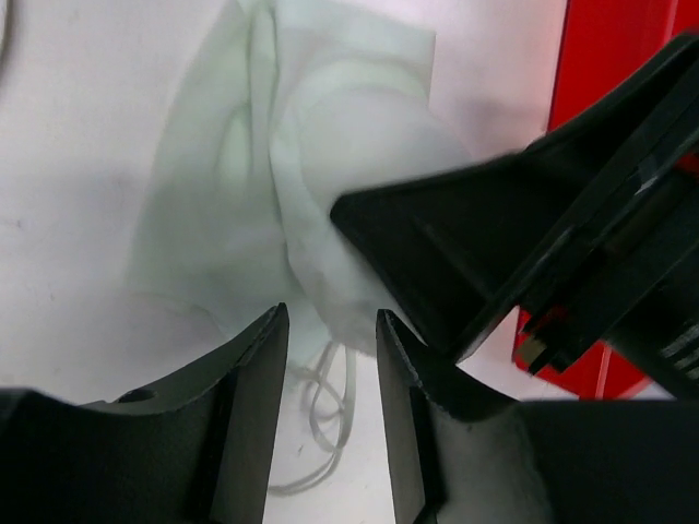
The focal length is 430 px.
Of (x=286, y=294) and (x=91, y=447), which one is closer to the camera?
(x=91, y=447)

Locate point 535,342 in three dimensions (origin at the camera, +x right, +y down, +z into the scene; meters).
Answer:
(0.063, 0.026, 0.143)

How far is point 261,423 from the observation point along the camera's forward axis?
0.344 ft

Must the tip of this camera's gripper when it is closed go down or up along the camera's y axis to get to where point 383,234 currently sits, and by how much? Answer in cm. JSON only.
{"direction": "up", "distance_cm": 2.9}

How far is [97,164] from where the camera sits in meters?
0.15

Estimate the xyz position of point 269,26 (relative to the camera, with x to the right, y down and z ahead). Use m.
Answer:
(-0.035, -0.105, 0.186)

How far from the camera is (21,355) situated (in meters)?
0.15

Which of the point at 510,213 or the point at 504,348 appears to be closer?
the point at 510,213

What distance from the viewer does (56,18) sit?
0.14 m

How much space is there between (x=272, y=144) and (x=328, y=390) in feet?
0.45

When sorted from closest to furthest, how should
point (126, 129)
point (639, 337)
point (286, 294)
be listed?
point (639, 337) < point (126, 129) < point (286, 294)

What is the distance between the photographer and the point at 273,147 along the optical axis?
19.5 centimetres

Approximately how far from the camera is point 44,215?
147 millimetres

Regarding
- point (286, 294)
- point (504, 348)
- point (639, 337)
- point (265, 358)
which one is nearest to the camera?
point (265, 358)

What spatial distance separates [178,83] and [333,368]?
0.541 feet

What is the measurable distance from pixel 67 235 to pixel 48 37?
0.216ft

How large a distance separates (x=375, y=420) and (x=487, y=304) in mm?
186

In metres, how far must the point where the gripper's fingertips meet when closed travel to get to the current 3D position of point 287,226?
0.07

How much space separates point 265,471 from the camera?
0.366ft

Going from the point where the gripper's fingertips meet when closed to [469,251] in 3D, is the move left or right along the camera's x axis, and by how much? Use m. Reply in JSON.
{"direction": "right", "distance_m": 0.044}

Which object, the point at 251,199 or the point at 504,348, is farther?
the point at 504,348

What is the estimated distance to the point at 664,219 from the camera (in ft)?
0.40

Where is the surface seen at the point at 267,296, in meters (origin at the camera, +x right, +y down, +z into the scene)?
(-0.040, 0.015, 0.210)

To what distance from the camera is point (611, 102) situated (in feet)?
0.34

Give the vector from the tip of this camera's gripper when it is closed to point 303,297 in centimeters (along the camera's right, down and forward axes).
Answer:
(-1.7, -0.1, 7.4)

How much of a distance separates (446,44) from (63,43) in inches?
8.01

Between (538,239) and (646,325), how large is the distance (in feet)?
0.16
